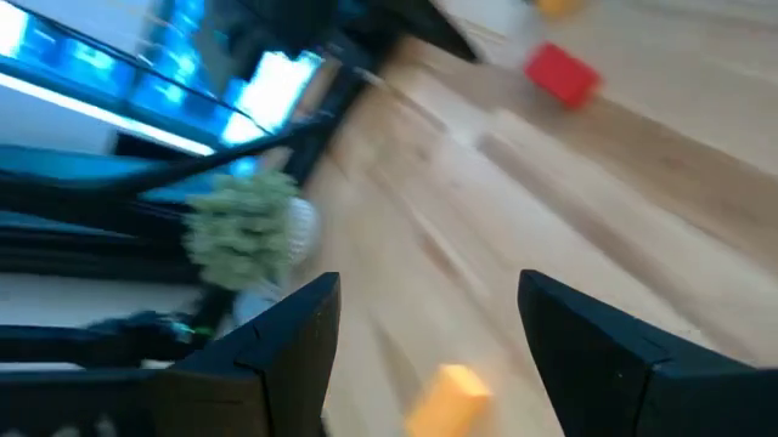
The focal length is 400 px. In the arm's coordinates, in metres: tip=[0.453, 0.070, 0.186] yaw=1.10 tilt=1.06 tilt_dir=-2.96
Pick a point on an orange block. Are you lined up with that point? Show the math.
Orange block: pixel (455, 401)
Where the gripper would land, going straight down: (656, 340)
Gap right in the picture ≈ -0.127 m
Gap up in the picture ≈ -0.034 m
Picture right, in the arm's axes = (cos(yaw), sin(yaw)) = (cos(1.10), sin(1.10)) = (0.454, 0.891)
Picture up, in the arm's axes = (-sin(yaw), cos(yaw)) = (-0.891, 0.454)
Move = gap right * picture right + gap up * picture up = -0.127 * (0.454, 0.891) + (-0.034) * (-0.891, 0.454) = (-0.027, -0.129) m
Goal = tip + move = (0.453, 0.070) + (-0.027, -0.129) = (0.426, -0.059) m
Distance to move = sqrt((-0.027)^2 + (-0.129)^2) = 0.132 m
Lined up (within 0.02 m)? 0.132 >= 0.02, so no
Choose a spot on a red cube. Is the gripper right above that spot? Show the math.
Red cube: pixel (557, 72)
Where the gripper would land, going straight down: (656, 340)
Gap right in the picture ≈ -0.017 m
Gap up in the picture ≈ 0.200 m
Picture right, in the arm's axes = (cos(yaw), sin(yaw)) = (cos(1.10), sin(1.10)) = (0.454, 0.891)
Picture up, in the arm's axes = (-sin(yaw), cos(yaw)) = (-0.891, 0.454)
Move = gap right * picture right + gap up * picture up = -0.017 * (0.454, 0.891) + 0.200 * (-0.891, 0.454) = (-0.186, 0.076) m
Goal = tip + move = (0.453, 0.070) + (-0.186, 0.076) = (0.267, 0.146) m
Distance to move = sqrt((-0.186)^2 + 0.076^2) = 0.201 m
Lined up (within 0.02 m)? 0.201 >= 0.02, so no
